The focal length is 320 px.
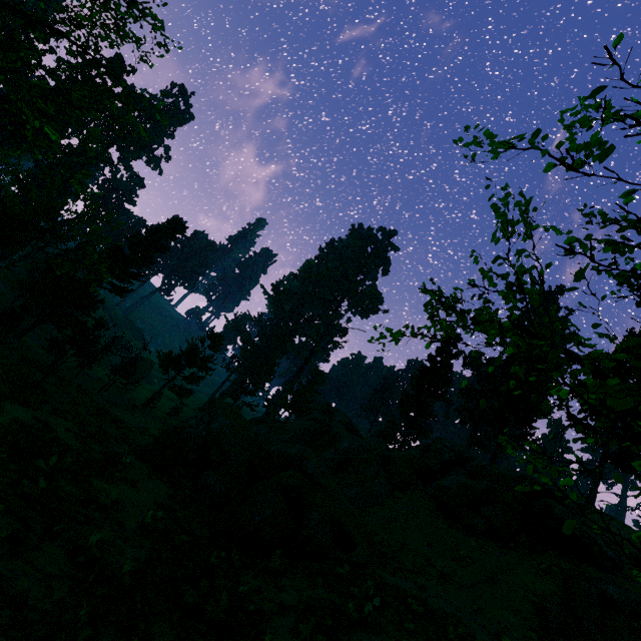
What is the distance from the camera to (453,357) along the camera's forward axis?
3744 cm

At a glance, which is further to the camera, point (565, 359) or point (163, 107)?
point (163, 107)

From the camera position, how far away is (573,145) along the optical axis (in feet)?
9.98

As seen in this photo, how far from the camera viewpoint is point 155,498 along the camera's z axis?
1342 centimetres

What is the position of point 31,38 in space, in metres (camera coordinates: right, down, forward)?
(-49.47, -48.27, 54.88)

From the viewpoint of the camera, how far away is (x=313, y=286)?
71.1 metres

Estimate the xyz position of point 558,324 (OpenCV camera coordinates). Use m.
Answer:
(3.08, 0.05, 4.15)

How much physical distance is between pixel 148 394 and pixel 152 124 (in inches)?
2472

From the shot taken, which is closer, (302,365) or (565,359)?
(565,359)

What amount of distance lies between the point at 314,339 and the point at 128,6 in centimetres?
5260

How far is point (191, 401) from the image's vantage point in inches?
2758

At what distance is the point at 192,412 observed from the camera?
62.9 metres

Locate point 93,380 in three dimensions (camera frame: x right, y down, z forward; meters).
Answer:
(-32.23, 8.47, 45.53)

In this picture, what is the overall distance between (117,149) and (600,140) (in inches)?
3648

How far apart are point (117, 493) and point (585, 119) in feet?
50.6

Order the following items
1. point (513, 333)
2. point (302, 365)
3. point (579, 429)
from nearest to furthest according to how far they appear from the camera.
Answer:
point (513, 333)
point (579, 429)
point (302, 365)

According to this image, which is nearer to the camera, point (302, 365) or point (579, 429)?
point (579, 429)

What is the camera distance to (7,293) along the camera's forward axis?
50.0 m

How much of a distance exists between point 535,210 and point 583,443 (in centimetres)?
540

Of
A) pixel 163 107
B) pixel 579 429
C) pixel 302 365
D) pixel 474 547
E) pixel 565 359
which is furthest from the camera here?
pixel 163 107

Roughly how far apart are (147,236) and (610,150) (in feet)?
164

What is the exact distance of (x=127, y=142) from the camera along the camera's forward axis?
213 feet

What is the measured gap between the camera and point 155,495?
13750 millimetres
